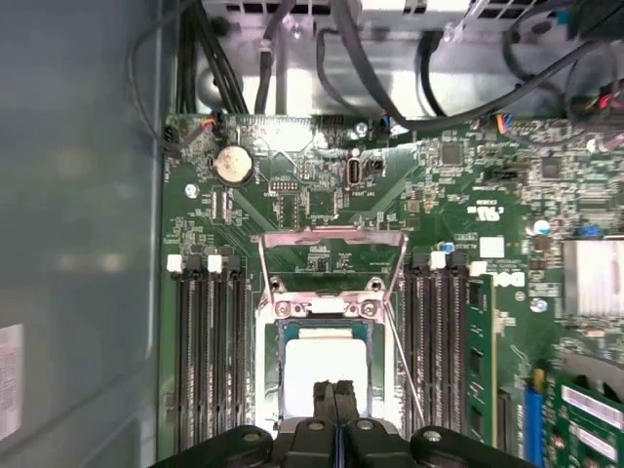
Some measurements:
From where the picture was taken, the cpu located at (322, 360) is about 8 in away.
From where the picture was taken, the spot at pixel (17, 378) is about 4 in away.
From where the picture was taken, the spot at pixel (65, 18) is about 5 in away.
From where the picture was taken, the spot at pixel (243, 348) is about 8 in away.
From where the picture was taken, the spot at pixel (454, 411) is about 8 in away.
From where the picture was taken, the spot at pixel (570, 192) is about 9 in away.
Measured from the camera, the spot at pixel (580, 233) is 9 in away.
